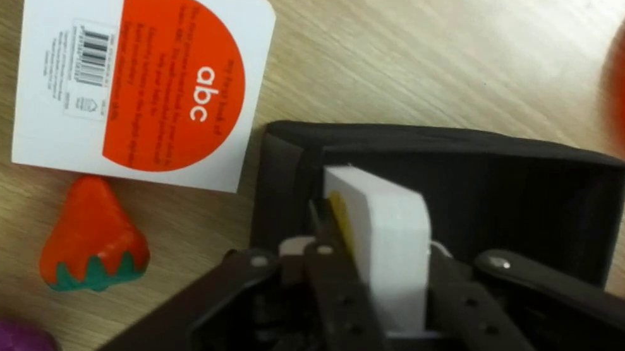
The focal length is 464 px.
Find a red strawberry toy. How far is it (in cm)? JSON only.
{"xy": [92, 236], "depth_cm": 18.8}
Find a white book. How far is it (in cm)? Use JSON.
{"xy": [172, 79], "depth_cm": 20.1}
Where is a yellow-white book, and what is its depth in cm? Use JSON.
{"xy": [400, 217], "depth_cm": 11.2}
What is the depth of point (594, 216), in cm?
23.4
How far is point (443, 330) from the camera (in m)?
0.100
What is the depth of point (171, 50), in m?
0.197
